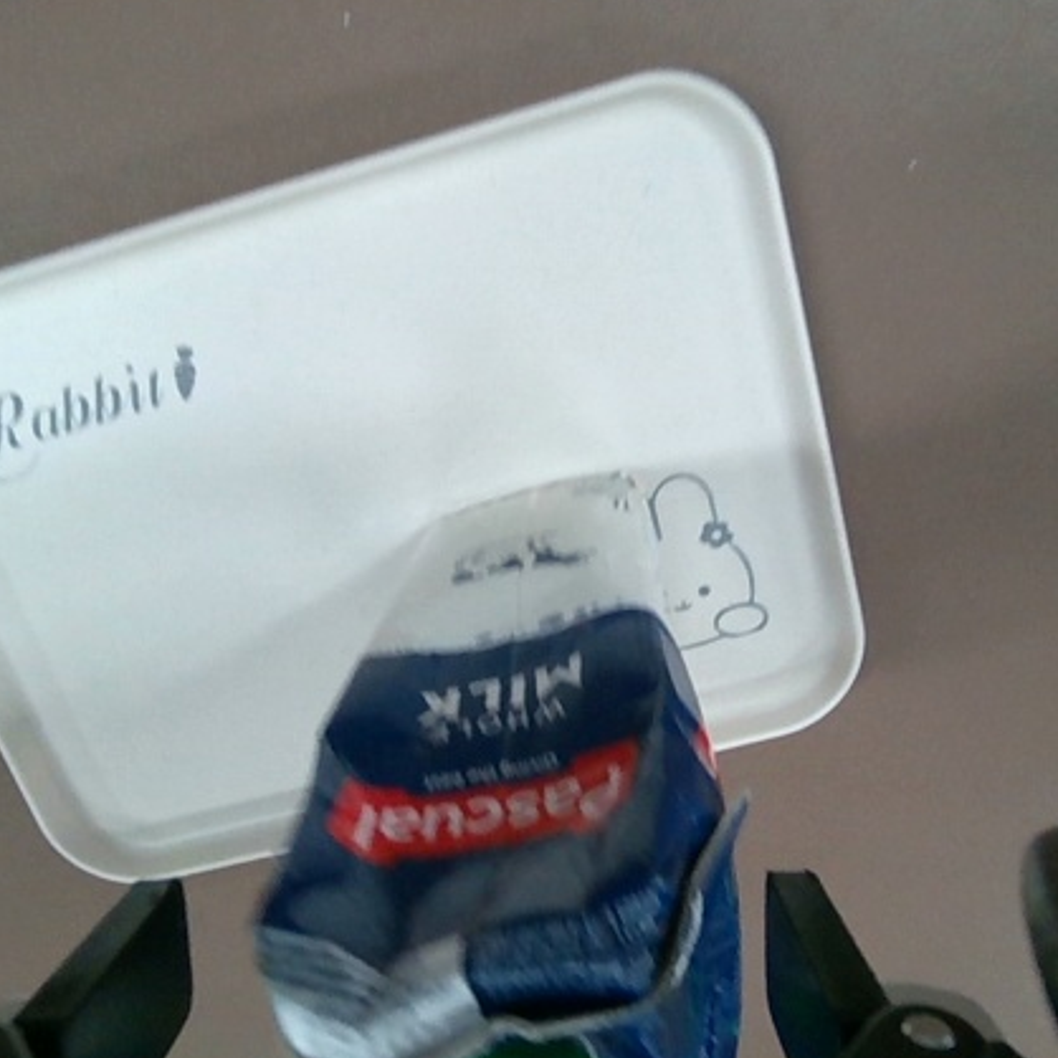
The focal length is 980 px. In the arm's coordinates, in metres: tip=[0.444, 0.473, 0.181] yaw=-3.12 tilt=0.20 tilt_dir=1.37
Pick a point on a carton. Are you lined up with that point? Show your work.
Carton: pixel (515, 785)
Going straight down, the gripper lands at: (478, 889)
Offset right in the picture ~ 0.005 m
Offset up in the picture ~ 0.007 m
Picture right, in the arm's axes = (cos(yaw), sin(yaw)) = (cos(-3.12), sin(-3.12)) = (-1.000, -0.022)
Picture up, in the arm's axes = (-sin(yaw), cos(yaw)) = (0.022, -1.000)
Move = offset right * picture right + offset up * picture up = 0.005 * (-1.000, -0.022) + 0.007 * (0.022, -1.000) = (-0.005, -0.007) m
Goal = tip + move = (0.444, 0.473) + (-0.005, -0.007) = (0.439, 0.466) m
Distance to move = sqrt((-0.005)**2 + (-0.007)**2) = 0.009 m
Lined up (within 0.02 m)? 0.009 < 0.02, so yes
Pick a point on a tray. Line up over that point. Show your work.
Tray: pixel (236, 580)
Going straight down, the gripper lands at: (478, 889)
Offset right in the picture ~ -0.100 m
Offset up in the picture ~ -0.011 m (as if seen from straight overhead; perspective puts the point's pixel above the landing spot)
Picture right, in the arm's axes = (cos(yaw), sin(yaw)) = (cos(-3.12), sin(-3.12)) = (-1.000, -0.022)
Picture up, in the arm's axes = (-sin(yaw), cos(yaw)) = (0.022, -1.000)
Move = offset right * picture right + offset up * picture up = -0.100 * (-1.000, -0.022) + (-0.011) * (0.022, -1.000) = (0.100, 0.013) m
Goal = tip + move = (0.444, 0.473) + (0.100, 0.013) = (0.544, 0.486) m
Distance to move = sqrt(0.100**2 + 0.013**2) = 0.101 m
Already lined up (within 0.02 m)? 0.101 >= 0.02, so no
